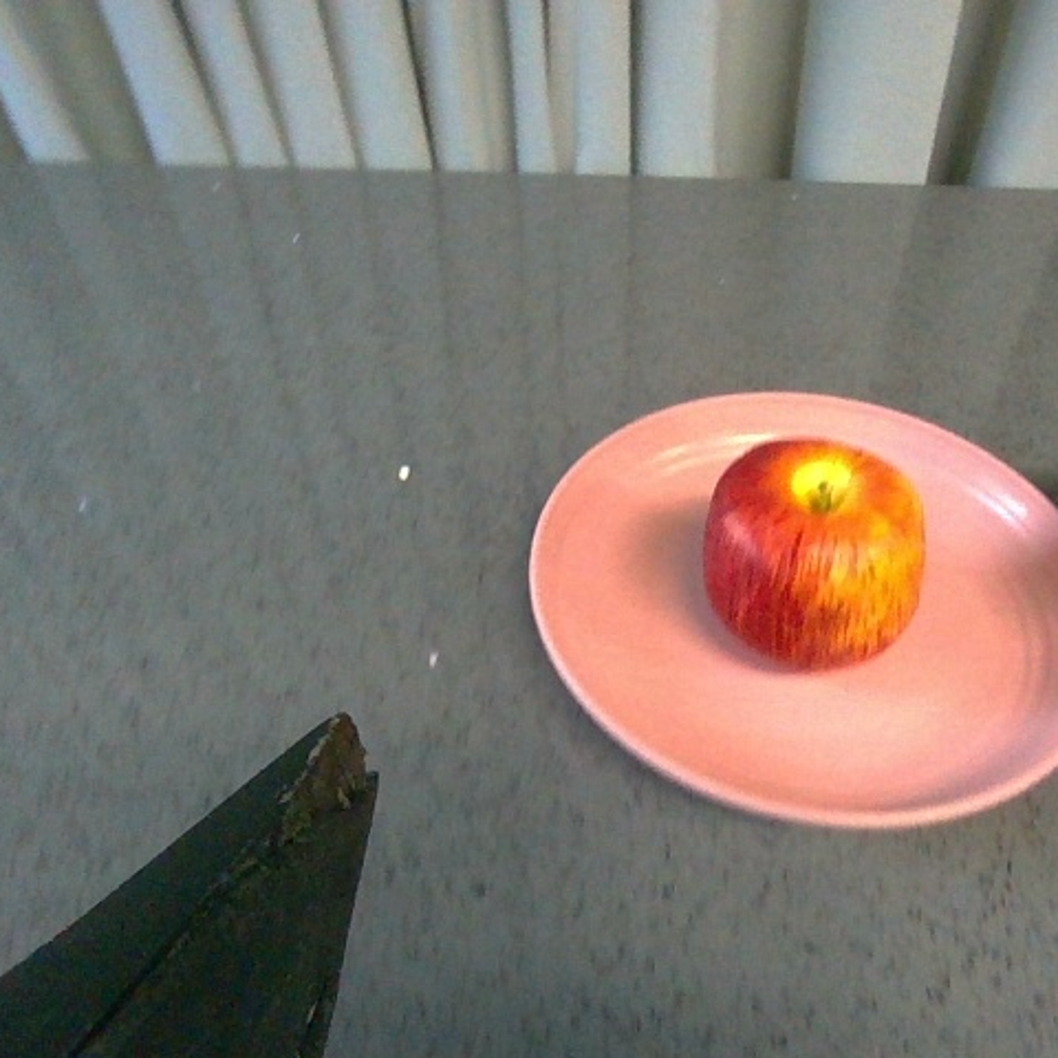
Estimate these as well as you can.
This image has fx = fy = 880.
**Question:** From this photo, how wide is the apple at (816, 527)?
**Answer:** Something like 6.6 cm.

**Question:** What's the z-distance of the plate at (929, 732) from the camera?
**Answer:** Roughly 28.1 cm from the viewpoint.

